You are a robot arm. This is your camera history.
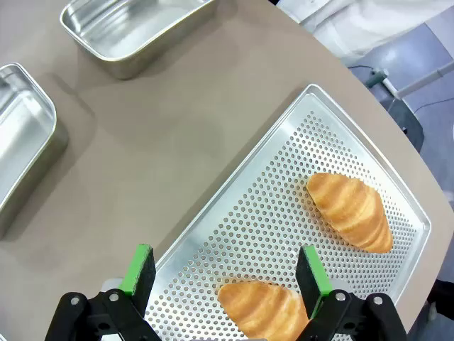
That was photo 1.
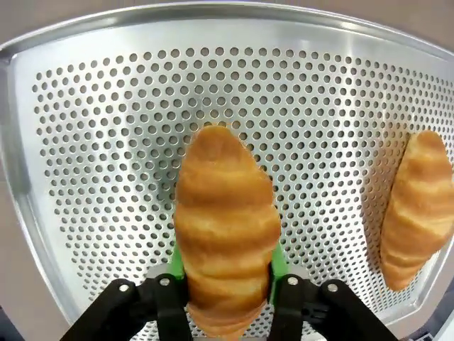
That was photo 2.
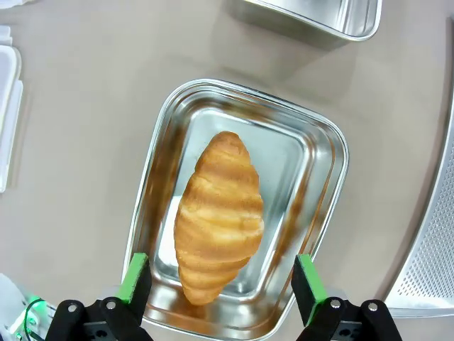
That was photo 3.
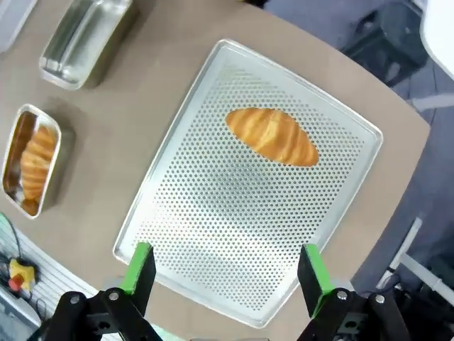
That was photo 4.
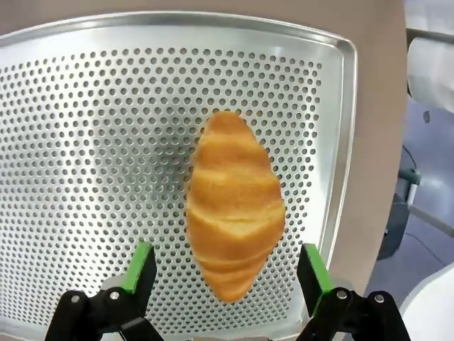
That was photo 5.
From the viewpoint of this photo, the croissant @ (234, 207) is 0.15 m away.
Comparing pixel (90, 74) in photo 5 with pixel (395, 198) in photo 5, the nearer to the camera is pixel (90, 74) in photo 5.
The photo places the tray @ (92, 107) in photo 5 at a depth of 0.16 m.
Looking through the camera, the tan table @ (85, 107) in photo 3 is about 0.20 m away.
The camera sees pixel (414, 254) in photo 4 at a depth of 1.29 m.
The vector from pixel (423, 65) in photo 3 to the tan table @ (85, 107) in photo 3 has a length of 0.34 m.
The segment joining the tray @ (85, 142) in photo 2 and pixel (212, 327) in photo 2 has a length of 0.13 m.
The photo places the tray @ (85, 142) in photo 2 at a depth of 0.14 m.
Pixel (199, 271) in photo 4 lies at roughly 0.42 m from the camera.
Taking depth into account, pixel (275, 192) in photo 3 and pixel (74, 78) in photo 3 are 0.21 m apart.
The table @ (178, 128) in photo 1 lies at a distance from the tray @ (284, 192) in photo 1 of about 0.14 m.
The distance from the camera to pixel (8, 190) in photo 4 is 0.37 m.
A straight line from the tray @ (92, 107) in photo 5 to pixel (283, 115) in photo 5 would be 0.14 m long.
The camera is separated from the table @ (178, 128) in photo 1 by 0.27 m.
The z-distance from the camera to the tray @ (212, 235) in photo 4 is 0.41 m.
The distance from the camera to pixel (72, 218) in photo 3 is 0.22 m.
